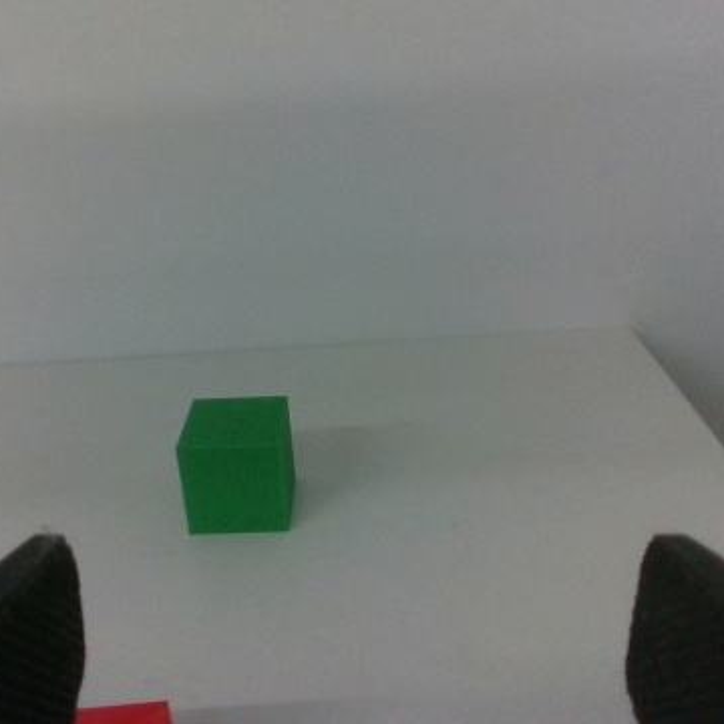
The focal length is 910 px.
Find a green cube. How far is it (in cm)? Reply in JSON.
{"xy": [234, 467], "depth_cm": 43.5}
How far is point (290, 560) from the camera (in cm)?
43.2
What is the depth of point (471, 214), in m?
0.613
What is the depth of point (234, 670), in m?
0.367
